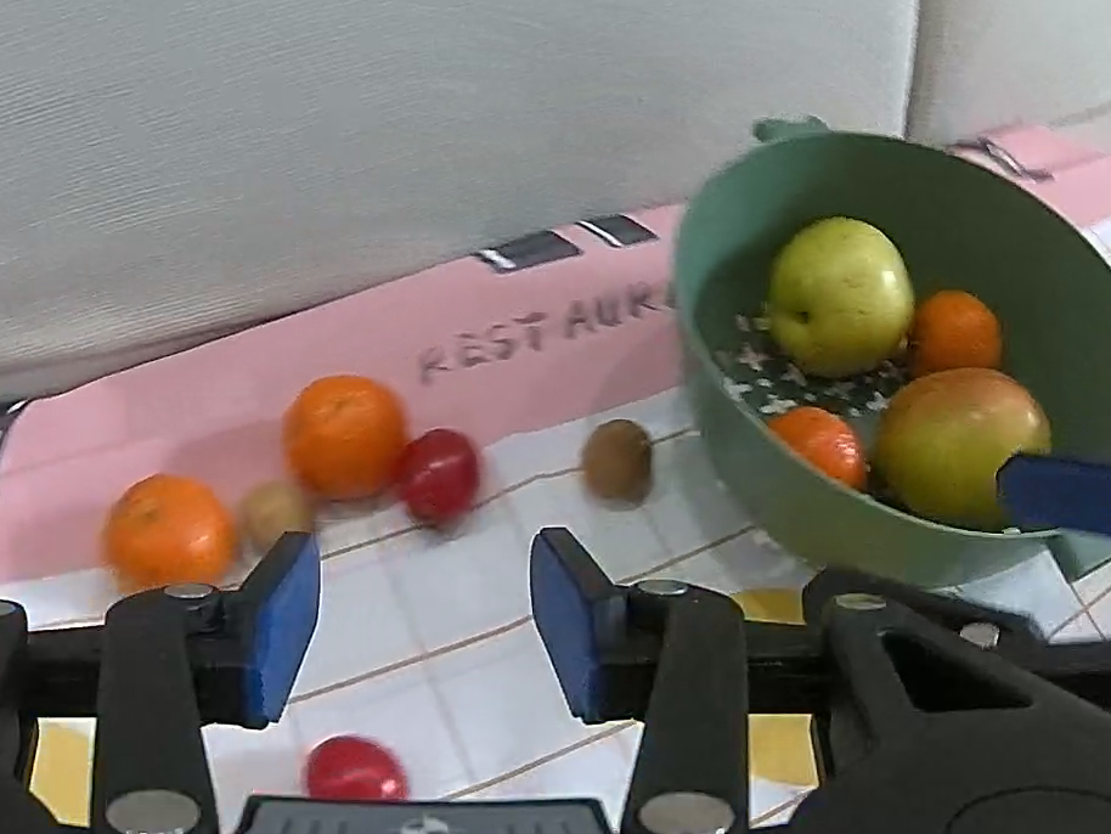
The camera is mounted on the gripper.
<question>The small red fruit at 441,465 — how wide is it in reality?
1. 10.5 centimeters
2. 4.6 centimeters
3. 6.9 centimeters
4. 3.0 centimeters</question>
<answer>4</answer>
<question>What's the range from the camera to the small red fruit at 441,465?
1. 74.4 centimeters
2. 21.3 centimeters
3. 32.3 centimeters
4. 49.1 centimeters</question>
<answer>3</answer>
